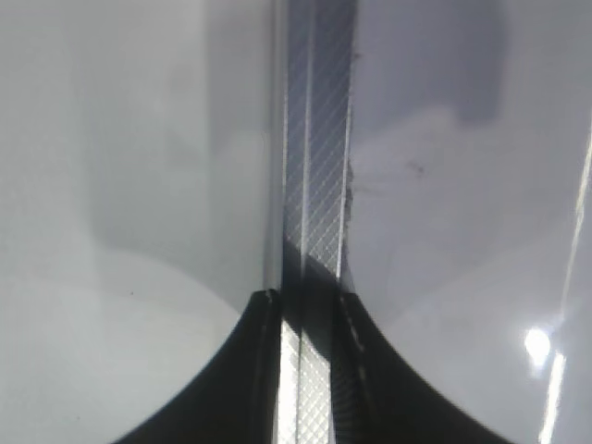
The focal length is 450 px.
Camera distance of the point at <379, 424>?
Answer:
2.6 inches
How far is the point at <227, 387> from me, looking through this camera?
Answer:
3.0 inches
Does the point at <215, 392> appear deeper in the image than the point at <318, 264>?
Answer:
Nope
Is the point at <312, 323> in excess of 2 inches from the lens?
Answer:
Yep
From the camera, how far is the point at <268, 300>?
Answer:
4.3 inches
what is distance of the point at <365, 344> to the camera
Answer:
3.6 inches
